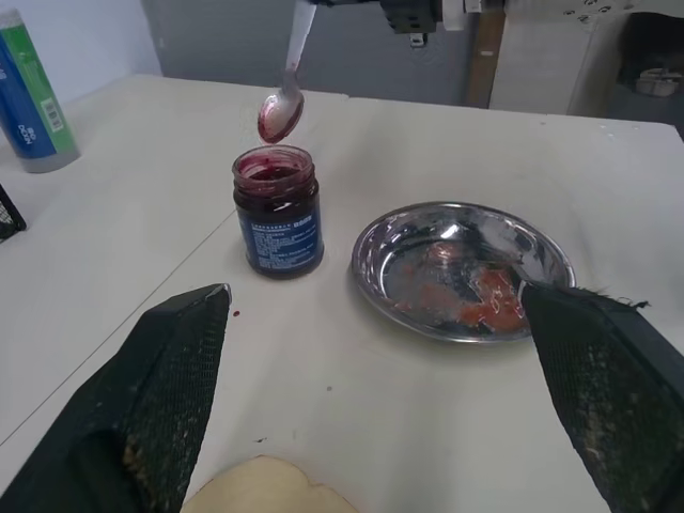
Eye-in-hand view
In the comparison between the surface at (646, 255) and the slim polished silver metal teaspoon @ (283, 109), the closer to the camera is the slim polished silver metal teaspoon @ (283, 109).
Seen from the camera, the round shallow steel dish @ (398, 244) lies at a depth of 32 cm.
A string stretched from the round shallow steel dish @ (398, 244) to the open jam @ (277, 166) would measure 10 cm.
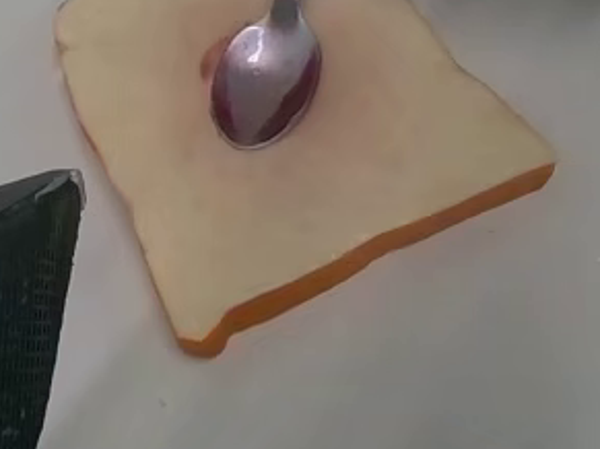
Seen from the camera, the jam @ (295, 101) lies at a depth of 23 cm.
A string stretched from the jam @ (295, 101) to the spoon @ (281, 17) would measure 3 cm.
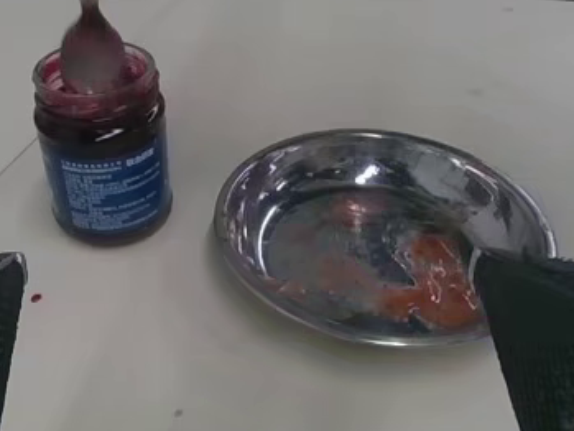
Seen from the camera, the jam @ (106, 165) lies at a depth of 27 cm.
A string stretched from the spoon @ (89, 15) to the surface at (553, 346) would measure 23 cm.
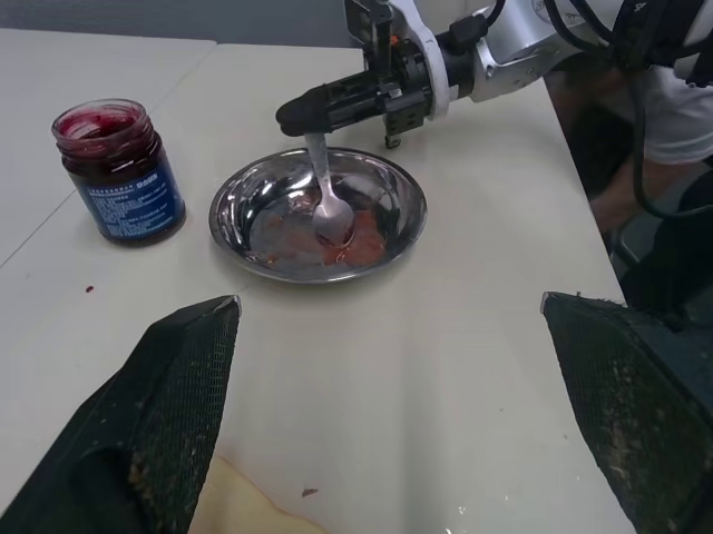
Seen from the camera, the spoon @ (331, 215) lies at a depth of 31 cm.
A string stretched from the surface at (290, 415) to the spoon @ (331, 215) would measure 15 cm.
